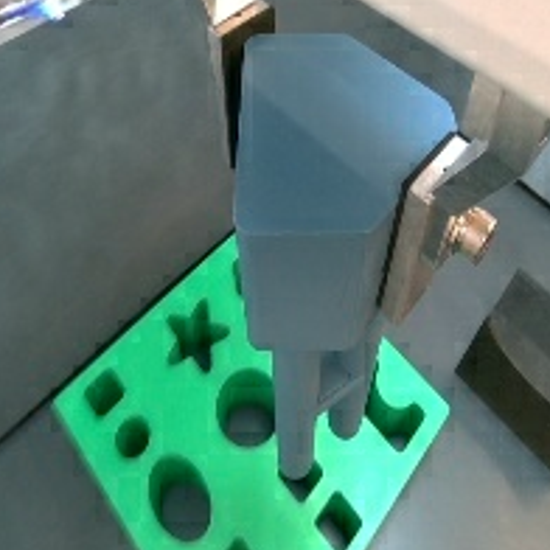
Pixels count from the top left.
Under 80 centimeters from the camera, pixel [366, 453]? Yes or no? Yes.
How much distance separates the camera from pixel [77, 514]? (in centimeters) Approx. 35.4 centimeters.
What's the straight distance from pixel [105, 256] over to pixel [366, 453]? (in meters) Approx. 0.259 meters.
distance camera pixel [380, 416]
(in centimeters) Approx. 36.9 centimeters.
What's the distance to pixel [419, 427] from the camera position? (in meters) Approx. 0.361 meters.
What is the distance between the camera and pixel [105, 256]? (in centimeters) Approx. 39.9 centimeters.
